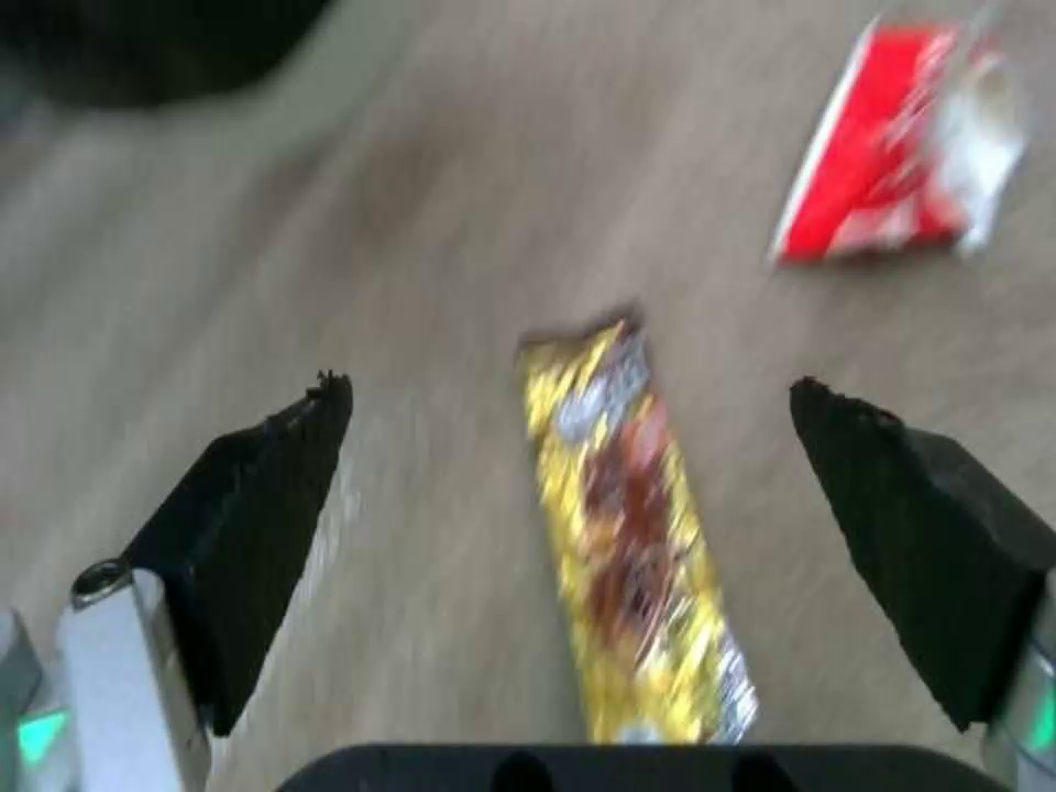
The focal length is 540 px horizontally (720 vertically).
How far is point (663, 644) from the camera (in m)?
0.242
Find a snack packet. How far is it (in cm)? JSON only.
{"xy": [890, 188], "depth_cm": 30.2}
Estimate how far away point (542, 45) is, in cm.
44.3
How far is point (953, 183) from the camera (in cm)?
29.4
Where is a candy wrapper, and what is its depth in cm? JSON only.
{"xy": [633, 527], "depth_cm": 26.9}
